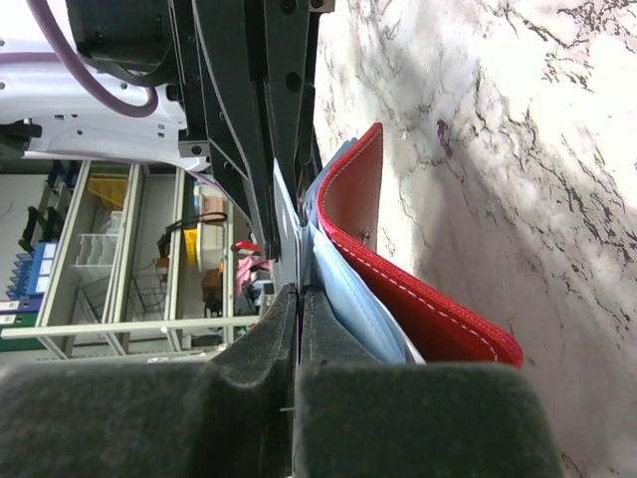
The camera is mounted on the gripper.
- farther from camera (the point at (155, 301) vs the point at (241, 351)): The point at (155, 301)
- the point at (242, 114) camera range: 177 mm
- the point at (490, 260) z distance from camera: 174 mm
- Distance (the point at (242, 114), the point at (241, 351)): 125 mm
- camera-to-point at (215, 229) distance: 2553 mm
